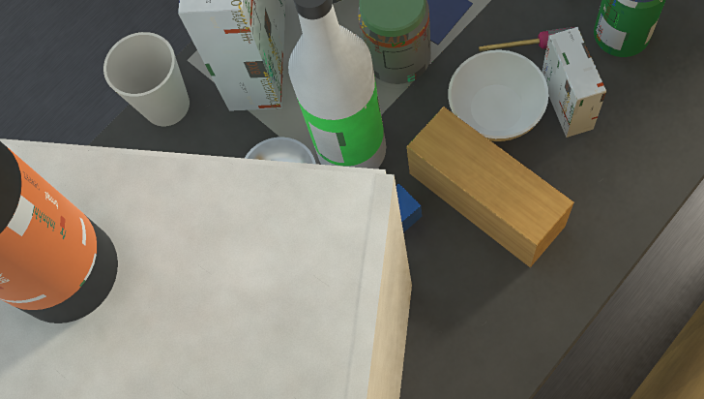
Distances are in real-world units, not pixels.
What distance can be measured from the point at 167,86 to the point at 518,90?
0.378 meters

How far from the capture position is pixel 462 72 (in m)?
0.951

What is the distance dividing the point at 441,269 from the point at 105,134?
0.413m

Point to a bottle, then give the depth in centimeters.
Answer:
(335,82), 76.3 centimeters

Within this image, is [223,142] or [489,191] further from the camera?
[223,142]

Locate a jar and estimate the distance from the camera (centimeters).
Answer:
[396,27], 88.0 centimeters

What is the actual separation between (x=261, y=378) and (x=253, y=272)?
0.073m

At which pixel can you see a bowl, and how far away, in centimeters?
[498,94], 96.5 centimeters

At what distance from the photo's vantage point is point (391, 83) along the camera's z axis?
98.8 centimetres

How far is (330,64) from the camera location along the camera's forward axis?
749 millimetres

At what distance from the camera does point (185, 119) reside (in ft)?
3.280

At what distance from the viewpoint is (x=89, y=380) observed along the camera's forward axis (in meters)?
0.596

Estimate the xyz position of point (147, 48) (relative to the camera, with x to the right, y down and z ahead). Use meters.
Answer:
(-0.222, -0.163, 0.954)

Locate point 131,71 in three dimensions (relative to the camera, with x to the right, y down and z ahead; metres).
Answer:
(-0.243, -0.141, 0.968)

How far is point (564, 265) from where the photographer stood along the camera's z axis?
0.893m

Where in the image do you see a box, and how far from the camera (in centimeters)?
(237,27), 83.2 centimeters

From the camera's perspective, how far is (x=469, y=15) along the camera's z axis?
100.8 centimetres

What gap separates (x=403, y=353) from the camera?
87.0 cm

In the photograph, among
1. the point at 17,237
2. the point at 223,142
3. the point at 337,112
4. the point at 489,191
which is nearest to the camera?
the point at 17,237

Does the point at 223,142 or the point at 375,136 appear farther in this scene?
the point at 223,142

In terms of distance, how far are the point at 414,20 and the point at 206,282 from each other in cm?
39.5
